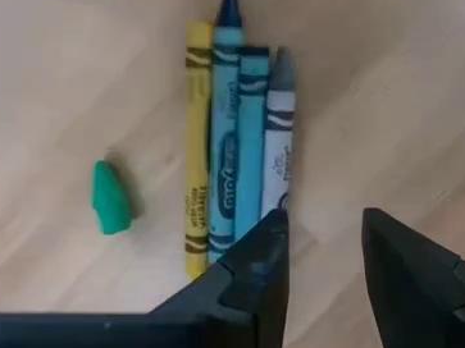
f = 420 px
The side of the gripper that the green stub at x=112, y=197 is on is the left.
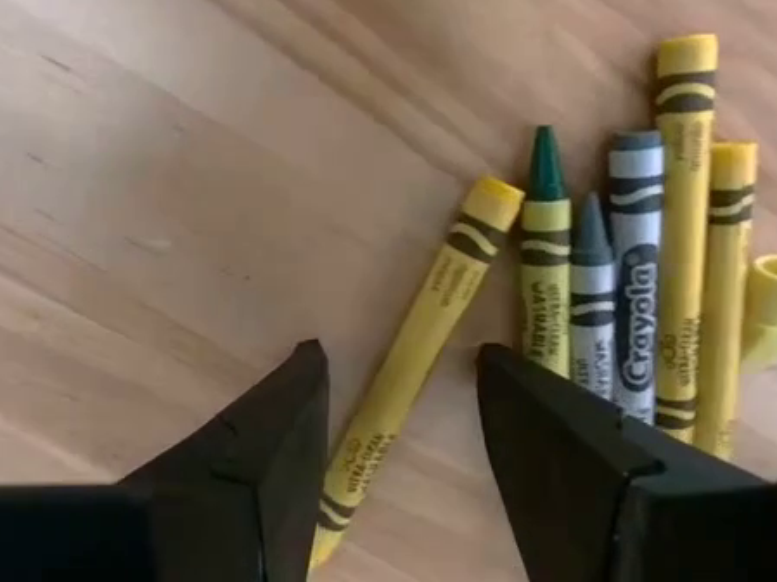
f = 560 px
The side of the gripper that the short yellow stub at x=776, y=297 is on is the right.
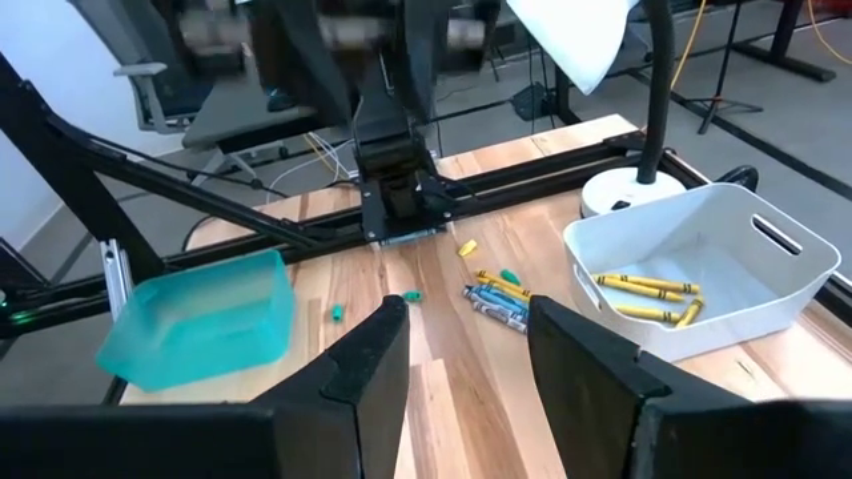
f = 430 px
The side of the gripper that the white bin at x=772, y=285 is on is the right.
